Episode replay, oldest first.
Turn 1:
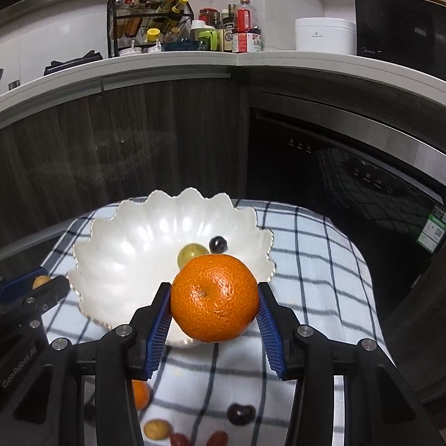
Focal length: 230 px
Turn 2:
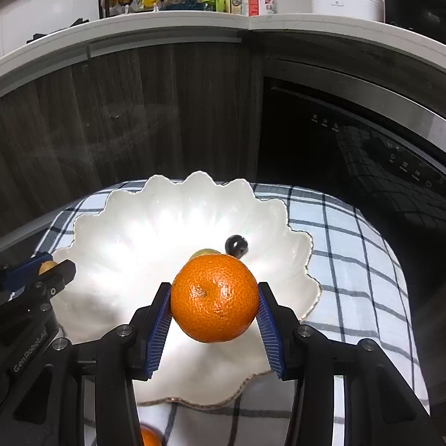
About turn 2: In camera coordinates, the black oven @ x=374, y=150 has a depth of 31.9 centimeters.
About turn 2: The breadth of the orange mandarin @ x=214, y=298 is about 4.1 centimeters.
